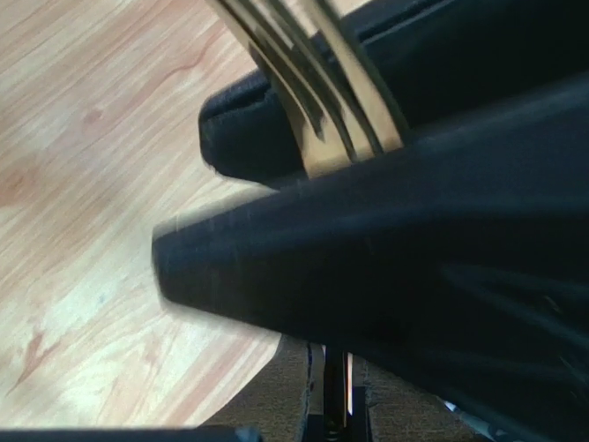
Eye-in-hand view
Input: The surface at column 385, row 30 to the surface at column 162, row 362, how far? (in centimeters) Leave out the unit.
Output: 26
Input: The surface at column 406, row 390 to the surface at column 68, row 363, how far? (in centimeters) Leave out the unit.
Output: 22
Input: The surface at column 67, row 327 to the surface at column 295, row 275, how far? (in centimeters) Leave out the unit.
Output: 24
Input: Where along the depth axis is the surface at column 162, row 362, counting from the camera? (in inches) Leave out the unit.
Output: 12
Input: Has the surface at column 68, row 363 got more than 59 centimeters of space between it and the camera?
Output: No.
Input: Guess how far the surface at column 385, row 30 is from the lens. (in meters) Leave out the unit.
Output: 0.07
